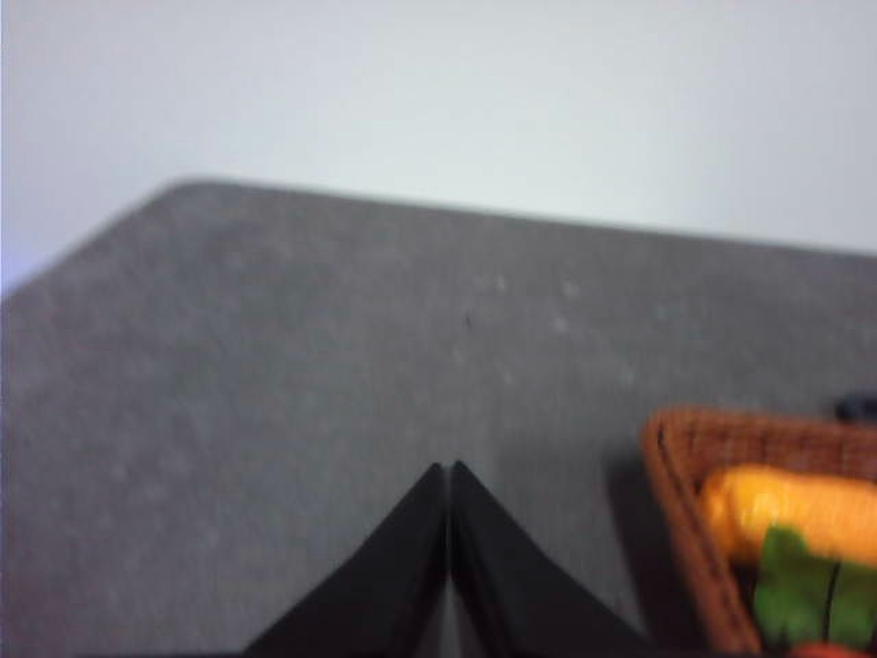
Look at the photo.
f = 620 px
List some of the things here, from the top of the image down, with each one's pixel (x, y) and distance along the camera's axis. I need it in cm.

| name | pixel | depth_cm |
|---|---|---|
| brown basket | [681, 447] | 31.3 |
| yellow corn | [836, 517] | 27.3 |
| green pepper | [800, 596] | 23.6 |

